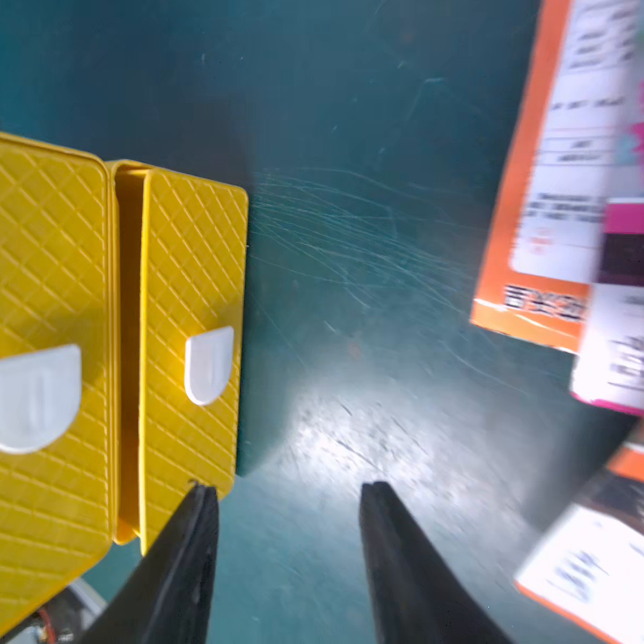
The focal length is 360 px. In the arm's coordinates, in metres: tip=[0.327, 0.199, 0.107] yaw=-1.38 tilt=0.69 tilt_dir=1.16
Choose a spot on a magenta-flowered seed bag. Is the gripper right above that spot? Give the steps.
Magenta-flowered seed bag: pixel (589, 167)
Where the gripper would land: (404, 404)
Error right in the image ≈ 0.063 m
Error up in the image ≈ 0.096 m
Image right, in the arm's axes = (cos(yaw), sin(yaw)) = (cos(-1.38), sin(-1.38)) = (0.190, -0.982)
Image up, in the arm's axes = (-sin(yaw), cos(yaw)) = (0.982, 0.190)
Move = error right · image right + error up · image up = 0.063 · (0.190, -0.982) + 0.096 · (0.982, 0.190) = (0.106, -0.044) m
New position = tip + move = (0.327, 0.199) + (0.106, -0.044) = (0.433, 0.155) m
Distance to move = √(0.106² + (-0.044)²) = 0.115 m
Lined up (within 0.02 m)? 0.115 ≥ 0.02, so no
